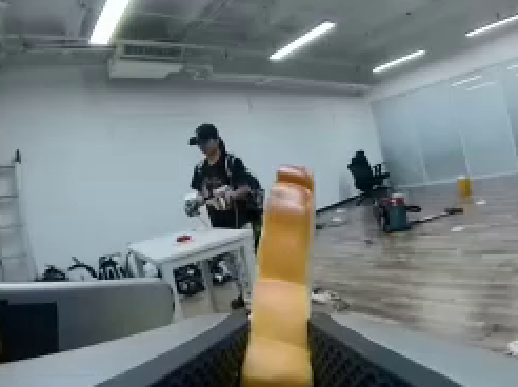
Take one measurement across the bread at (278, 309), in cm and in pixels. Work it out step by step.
True size ~ 2.1 cm
Opposite edges: (251, 309), (310, 309)
Apparent size = 310 - 251 = 59 px
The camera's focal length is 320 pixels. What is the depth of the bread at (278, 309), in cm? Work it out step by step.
Depth = focal length * true size / apparent size = 320 * 2.1 / 59 = 11.4 cm
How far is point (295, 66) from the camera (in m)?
6.013
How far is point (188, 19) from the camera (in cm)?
411.0
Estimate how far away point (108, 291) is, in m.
0.109
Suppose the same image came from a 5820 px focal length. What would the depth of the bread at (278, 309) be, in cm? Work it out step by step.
Depth = focal length * true size / apparent size = 5820 * 2.1 / 59 = 207.2 cm
